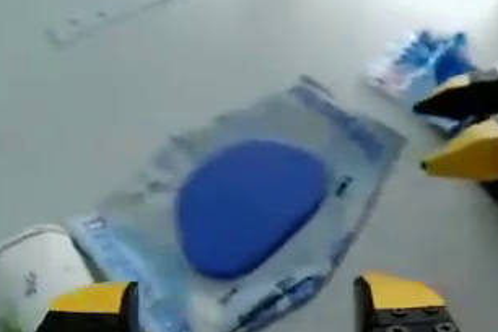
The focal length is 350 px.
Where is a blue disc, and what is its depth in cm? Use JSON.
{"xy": [256, 191], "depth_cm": 21.9}
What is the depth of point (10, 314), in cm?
11.7
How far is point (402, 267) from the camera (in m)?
0.197
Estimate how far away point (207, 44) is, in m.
0.335
